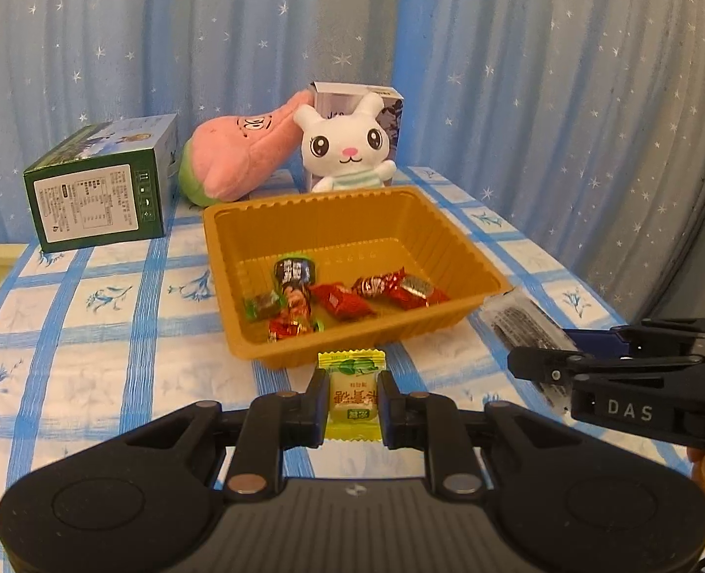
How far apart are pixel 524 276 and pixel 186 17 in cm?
80.0

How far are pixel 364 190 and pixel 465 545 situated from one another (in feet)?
1.43

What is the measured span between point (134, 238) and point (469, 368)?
0.45 metres

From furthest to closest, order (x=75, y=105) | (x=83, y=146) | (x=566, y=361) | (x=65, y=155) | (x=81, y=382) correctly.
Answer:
(x=75, y=105) → (x=83, y=146) → (x=65, y=155) → (x=81, y=382) → (x=566, y=361)

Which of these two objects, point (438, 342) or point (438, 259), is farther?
point (438, 259)

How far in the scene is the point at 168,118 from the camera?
542 millimetres

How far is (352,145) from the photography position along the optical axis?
46.1 centimetres

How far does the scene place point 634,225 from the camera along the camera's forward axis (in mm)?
946

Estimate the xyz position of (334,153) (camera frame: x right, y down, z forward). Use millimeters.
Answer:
(-25, -176, 465)

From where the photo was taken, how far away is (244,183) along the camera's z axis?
509 mm

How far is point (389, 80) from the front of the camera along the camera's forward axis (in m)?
0.68

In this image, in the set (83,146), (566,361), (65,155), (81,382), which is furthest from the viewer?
(83,146)

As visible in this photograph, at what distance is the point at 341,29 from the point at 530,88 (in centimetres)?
44.4

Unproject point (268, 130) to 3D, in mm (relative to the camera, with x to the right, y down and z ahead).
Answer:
(-127, -236, 511)

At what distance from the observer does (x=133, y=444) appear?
0.07 meters

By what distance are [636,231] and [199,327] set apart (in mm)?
1280

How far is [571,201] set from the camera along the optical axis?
896 millimetres

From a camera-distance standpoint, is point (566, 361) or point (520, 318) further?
point (520, 318)

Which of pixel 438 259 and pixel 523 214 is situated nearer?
pixel 438 259

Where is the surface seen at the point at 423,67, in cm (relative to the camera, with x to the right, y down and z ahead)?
(15.3, -47.5, 68.4)

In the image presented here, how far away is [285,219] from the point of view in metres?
0.42

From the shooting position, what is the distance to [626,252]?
3.284ft

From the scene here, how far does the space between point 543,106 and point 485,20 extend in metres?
0.24
